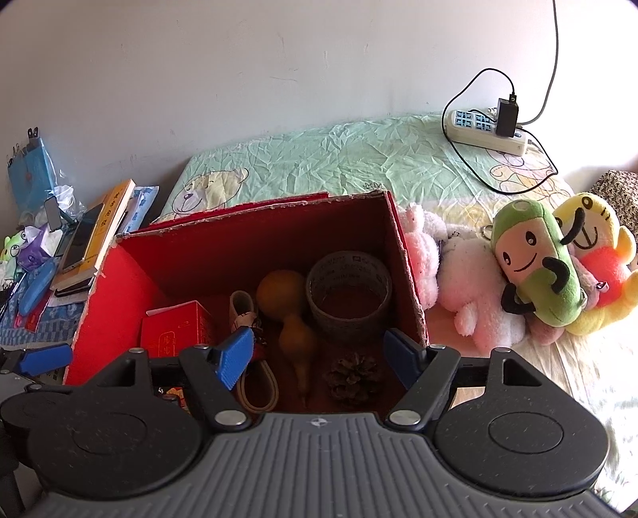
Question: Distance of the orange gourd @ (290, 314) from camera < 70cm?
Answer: yep

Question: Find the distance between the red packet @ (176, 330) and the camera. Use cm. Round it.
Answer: around 28cm

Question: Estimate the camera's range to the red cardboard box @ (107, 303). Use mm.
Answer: around 246mm

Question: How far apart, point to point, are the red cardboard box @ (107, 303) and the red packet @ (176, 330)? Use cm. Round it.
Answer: around 8cm

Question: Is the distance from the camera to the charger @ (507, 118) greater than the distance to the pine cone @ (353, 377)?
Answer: yep

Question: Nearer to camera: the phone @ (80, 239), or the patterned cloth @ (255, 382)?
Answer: the patterned cloth

